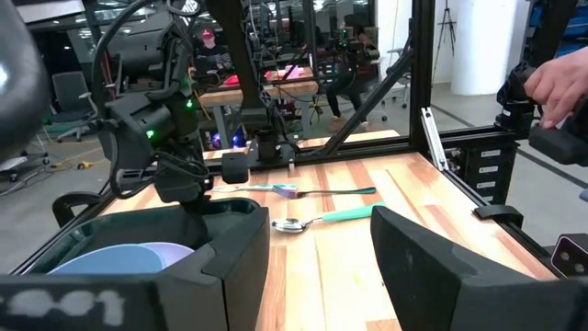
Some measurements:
<question>Tell me the distance from the camera to point (338, 64). I need it in m. Number only.</question>
<answer>2.07</answer>
<question>I want to know how far point (525, 137) is from the camera. I need it in m. Number only.</question>
<answer>0.70</answer>
<question>What's the range from the camera to point (195, 206)? I need it in m. Number only.</question>
<answer>0.54</answer>
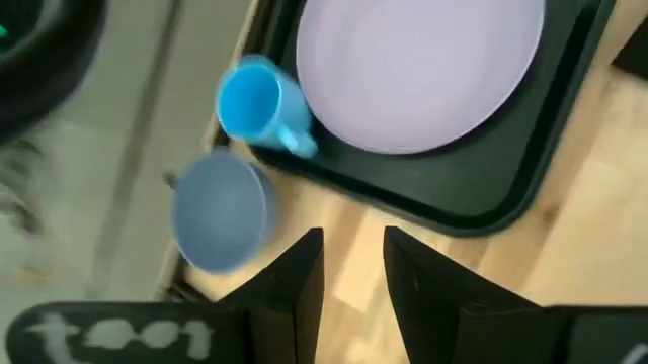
<question>Tell me the distance from the camera to point (514, 26). I need it in m. Number only.</question>
<answer>0.31</answer>
<question>I want to know how far point (578, 51) is from the camera. I need it in m. Number only.</question>
<answer>0.30</answer>
<question>What's the range from the camera to point (12, 182)? I need it in m. Number only.</question>
<answer>0.72</answer>
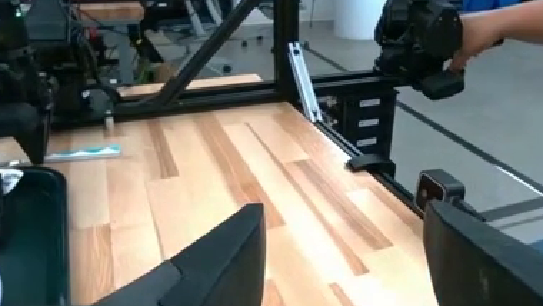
<question>Tell me the distance from the camera to point (32, 5). I need it in m. Number only.</question>
<answer>0.64</answer>
<question>I want to know how far point (243, 270) is from the camera. I need it in m. Number only.</question>
<answer>0.08</answer>
<question>What's the range from the camera to point (409, 127)? I need it in m. Number only.</question>
<answer>2.96</answer>
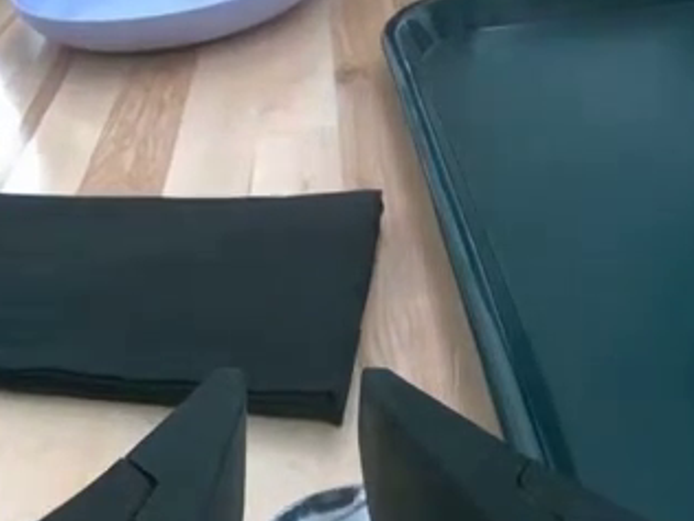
<question>Tell me the distance from the camera to point (376, 227). I need it in m. Number only.</question>
<answer>0.30</answer>
<question>I want to know how far point (194, 190) is from the camera. I need it in m. Number only.</question>
<answer>0.34</answer>
<question>What's the range from the camera to point (653, 493)? I need it in m. Number only.</question>
<answer>0.21</answer>
